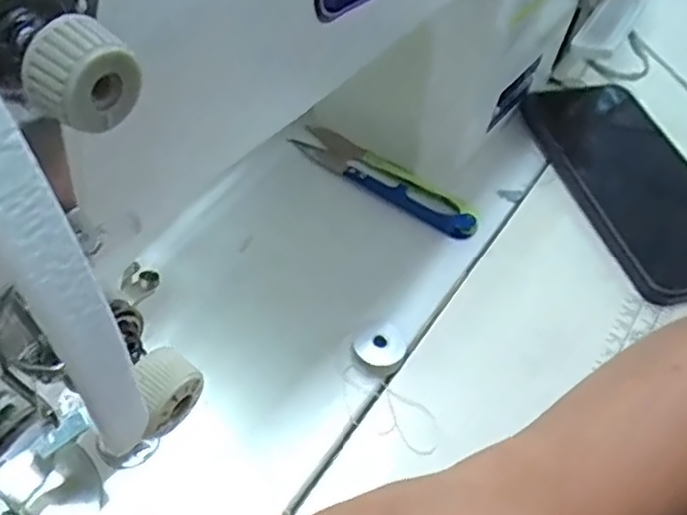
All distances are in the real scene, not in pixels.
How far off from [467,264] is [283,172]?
119 millimetres

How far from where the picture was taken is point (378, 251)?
1.161 ft

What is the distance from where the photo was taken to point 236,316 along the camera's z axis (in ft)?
1.05

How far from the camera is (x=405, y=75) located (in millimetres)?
339

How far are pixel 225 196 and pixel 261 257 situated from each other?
0.05m

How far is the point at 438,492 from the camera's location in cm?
22.6

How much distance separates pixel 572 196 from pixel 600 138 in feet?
0.20

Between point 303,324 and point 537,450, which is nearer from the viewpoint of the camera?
point 537,450

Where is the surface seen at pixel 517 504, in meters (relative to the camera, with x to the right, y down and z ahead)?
(0.060, 0.085, 0.232)

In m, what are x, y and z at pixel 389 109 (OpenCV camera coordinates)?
(0.025, -0.081, 0.367)

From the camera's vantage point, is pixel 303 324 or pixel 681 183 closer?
pixel 303 324

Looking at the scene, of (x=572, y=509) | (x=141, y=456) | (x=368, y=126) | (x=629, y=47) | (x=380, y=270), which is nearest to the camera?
(x=572, y=509)

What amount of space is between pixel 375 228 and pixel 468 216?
0.168 ft

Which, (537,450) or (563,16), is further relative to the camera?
(563,16)

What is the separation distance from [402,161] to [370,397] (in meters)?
0.15

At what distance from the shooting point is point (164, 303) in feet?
1.03

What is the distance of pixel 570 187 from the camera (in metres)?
0.40

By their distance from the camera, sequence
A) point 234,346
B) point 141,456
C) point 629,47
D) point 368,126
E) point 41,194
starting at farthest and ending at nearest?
1. point 629,47
2. point 368,126
3. point 234,346
4. point 141,456
5. point 41,194

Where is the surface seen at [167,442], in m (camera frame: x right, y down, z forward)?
(-0.074, 0.078, 0.283)

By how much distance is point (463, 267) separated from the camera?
35.0 centimetres

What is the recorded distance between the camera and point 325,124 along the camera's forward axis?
0.41 metres

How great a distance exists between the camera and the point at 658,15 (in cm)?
65.1

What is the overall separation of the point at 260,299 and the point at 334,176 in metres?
0.10
